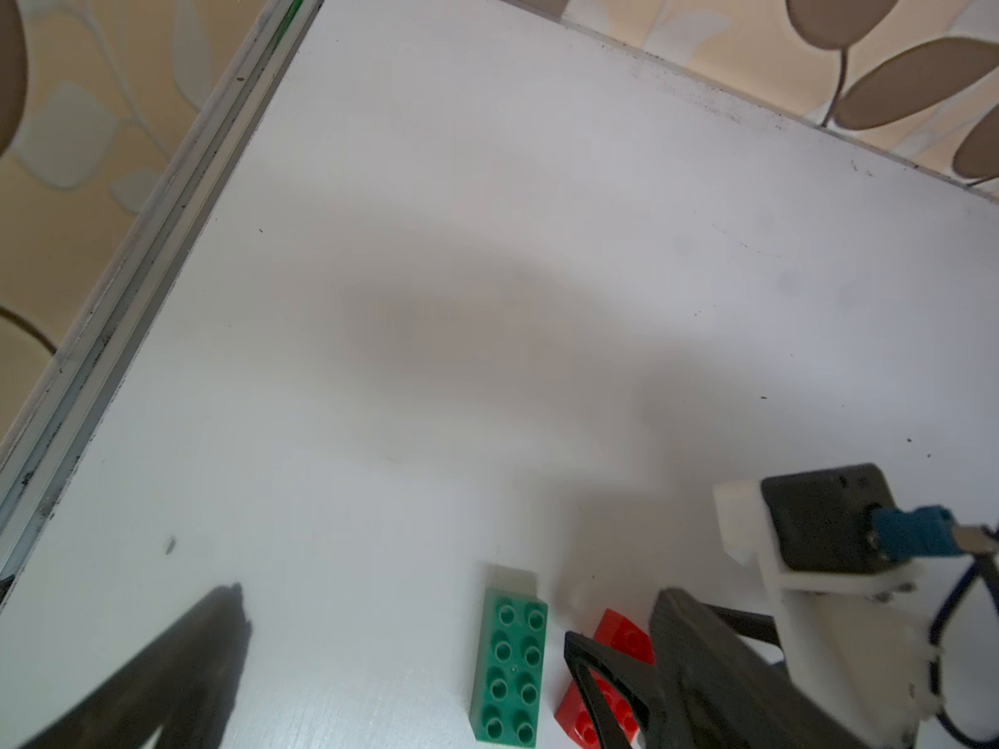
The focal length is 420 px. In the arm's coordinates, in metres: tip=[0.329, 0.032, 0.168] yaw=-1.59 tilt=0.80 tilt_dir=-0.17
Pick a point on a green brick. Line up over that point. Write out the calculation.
Green brick: pixel (509, 670)
Spot straight below the gripper: (407, 556)
Error right in the image: about 0.054 m
Error up in the image: about -0.052 m
Image right, in the arm's axes = (cos(yaw), sin(yaw)) = (cos(-1.59), sin(-1.59)) = (-0.019, -1.000)
Image up, in the arm's axes = (-sin(yaw), cos(yaw)) = (1.000, -0.019)
Move = error right * image right + error up * image up = 0.054 * (-0.019, -1.000) + (-0.052) * (1.000, -0.019) = (-0.053, -0.053) m
New position = tip + move = (0.329, 0.032) + (-0.053, -0.053) = (0.276, -0.021) m
Length of the move = sqrt((-0.053)^2 + (-0.053)^2) = 0.075 m
Lined up before moving (within 0.02 m)? 0.075 >= 0.02, so no
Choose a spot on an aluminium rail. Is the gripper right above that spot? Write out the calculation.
Aluminium rail: pixel (66, 389)
Spot straight below the gripper: (407, 556)
Error right in the image: about -0.218 m
Error up in the image: about 0.092 m
Image right, in the arm's axes = (cos(yaw), sin(yaw)) = (cos(-1.59), sin(-1.59)) = (-0.019, -1.000)
Image up, in the arm's axes = (-sin(yaw), cos(yaw)) = (1.000, -0.019)
Move = error right * image right + error up * image up = -0.218 * (-0.019, -1.000) + 0.092 * (1.000, -0.019) = (0.096, 0.216) m
New position = tip + move = (0.329, 0.032) + (0.096, 0.216) = (0.425, 0.248) m
Length of the move = sqrt(0.096^2 + 0.216^2) = 0.236 m
Lined up (within 0.02 m)? 0.236 >= 0.02, so no
